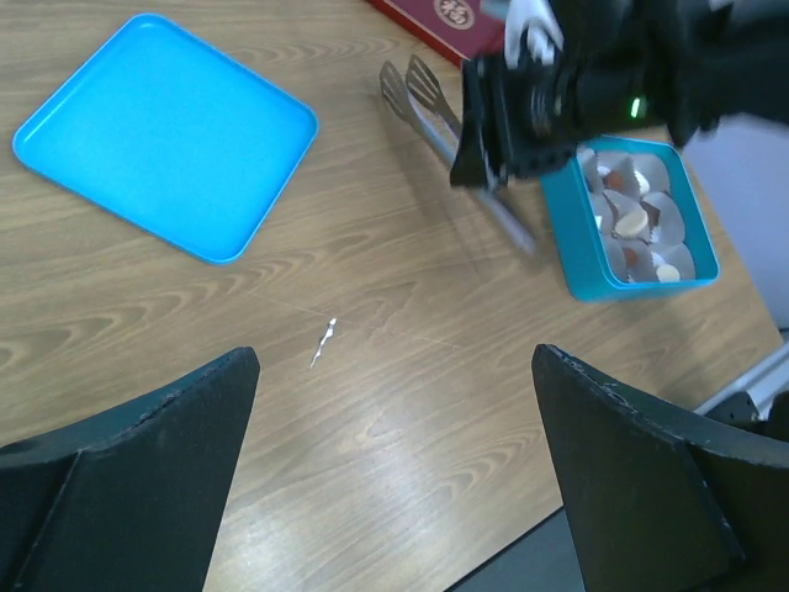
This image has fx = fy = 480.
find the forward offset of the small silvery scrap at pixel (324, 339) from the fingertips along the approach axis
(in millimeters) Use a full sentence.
The fingertips would draw even with the small silvery scrap at pixel (324, 339) after a forward move of 155 millimeters.
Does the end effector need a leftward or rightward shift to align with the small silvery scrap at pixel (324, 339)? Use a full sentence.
Horizontally, the small silvery scrap at pixel (324, 339) is offset from the gripper to the left.
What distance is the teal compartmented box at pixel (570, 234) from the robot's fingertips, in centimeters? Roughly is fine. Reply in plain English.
Straight-line range from the fingertips to the teal compartmented box at pixel (570, 234): 44 centimeters.
